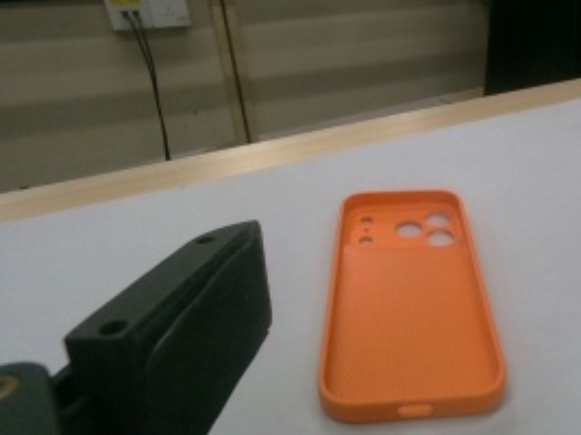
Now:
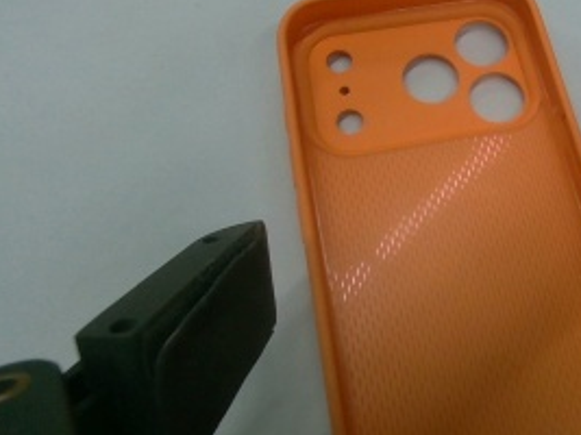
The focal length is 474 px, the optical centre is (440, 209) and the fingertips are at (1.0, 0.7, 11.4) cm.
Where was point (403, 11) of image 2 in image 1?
[402, 205]
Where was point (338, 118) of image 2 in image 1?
[360, 239]
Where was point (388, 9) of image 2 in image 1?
[394, 203]
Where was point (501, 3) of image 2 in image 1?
[448, 203]
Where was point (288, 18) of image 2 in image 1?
[346, 199]
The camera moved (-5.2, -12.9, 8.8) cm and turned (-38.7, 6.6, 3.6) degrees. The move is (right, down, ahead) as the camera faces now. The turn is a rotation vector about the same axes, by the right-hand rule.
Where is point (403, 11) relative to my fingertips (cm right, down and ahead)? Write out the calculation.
In image 1: (402, 205)
Lens distortion: small
With the camera's turn undone = (402, 205) rotated by (38.7, -6.6, -3.6) degrees = (312, -176)
Disparity in y = -176 - 11 = -187 px
Pixels from centre = -176 - 209 = -385 px
Depth = (focal length × move down - pixels from centre × move ahead) / disparity = (474 × (-12.9) - (-385) × 8.8) / (-187) = (-6114.6 - (-3388)) / (-187) = -2726.6 / (-187) = 14.6 cm
Right of the camera = (x - centre x) × depth / focal length = (403 - 440) × 14.6 / 474 = -1.1 cm
Down from the camera = (y - centre y) × depth / focal length = (11 - 209) × 14.6 / 474 = -6.1 cm
From the fingertips = (right, down, depth) - fingertips = (-1.1, -6.1, 14.6) - (1.0, 0.7, 11.4) = (-2.1, -6.8, 3.2) cm
Is that point where the fingertips would close? no
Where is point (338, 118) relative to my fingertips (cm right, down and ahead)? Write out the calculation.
In image 1: (360, 239)
Lens distortion: small
With the camera's turn undone = (360, 239) rotated by (38.7, -6.6, -3.6) degrees = (266, -120)
Disparity in y = -120 - 118 = -238 px
Pixels from centre = -120 - 209 = -329 px
Depth = (focal length × move down - pixels from centre × move ahead) / disparity = (474 × (-12.9) - (-329) × 8.8) / (-238) = (-6114.6 - (-2895.2)) / (-238) = -3219.4 / (-238) = 13.5 cm
Right of the camera = (x - centre x) × depth / focal length = (338 - 440) × 13.5 / 474 = -2.9 cm
Down from the camera = (y - centre y) × depth / focal length = (118 - 209) × 13.5 / 474 = -2.6 cm
From the fingertips = (right, down, depth) - fingertips = (-2.9, -2.6, 13.5) - (1.0, 0.7, 11.4) = (-3.9, -3.3, 2.1) cm
Is that point where the fingertips would close? no
